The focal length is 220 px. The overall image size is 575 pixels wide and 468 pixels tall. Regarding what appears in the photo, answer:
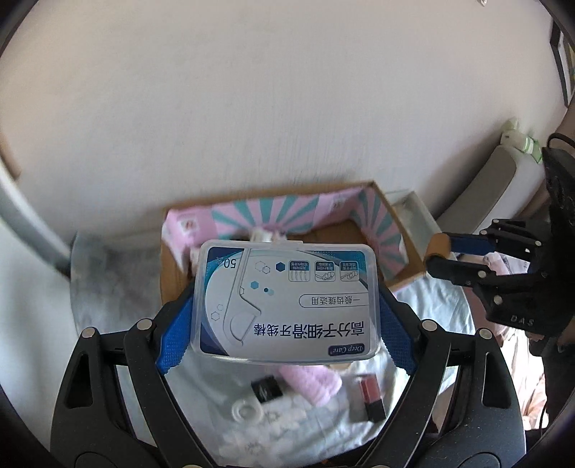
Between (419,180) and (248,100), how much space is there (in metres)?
0.361

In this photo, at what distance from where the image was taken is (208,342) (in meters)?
0.083

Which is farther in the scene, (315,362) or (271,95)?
(271,95)

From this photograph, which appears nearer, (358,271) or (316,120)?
(358,271)

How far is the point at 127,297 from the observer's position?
27.0 cm

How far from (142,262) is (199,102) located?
271mm

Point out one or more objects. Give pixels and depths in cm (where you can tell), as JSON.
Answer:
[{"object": "tape ring", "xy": [246, 410]}, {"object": "brown rectangular bottle", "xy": [372, 396], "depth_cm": 22.2}, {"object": "clear plastic floss-pick box", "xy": [285, 301]}, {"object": "cylinder", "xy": [438, 248], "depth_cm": 13.2}, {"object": "black jar", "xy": [267, 387], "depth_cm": 22.3}]

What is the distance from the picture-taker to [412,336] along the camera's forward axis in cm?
6.5

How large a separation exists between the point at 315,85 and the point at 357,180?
18.0 centimetres

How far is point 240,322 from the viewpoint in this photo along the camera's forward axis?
0.284ft

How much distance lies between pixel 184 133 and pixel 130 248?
242 mm

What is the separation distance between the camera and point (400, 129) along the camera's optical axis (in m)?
0.269

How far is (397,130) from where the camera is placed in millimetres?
269

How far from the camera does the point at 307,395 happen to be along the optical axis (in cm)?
20.5

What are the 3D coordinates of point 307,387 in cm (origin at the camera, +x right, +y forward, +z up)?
(2.2, 20.7, -18.2)

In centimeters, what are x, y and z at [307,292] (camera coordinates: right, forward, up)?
(0.8, 9.2, -2.7)

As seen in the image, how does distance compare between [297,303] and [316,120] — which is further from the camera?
[316,120]

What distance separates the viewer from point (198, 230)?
297 mm
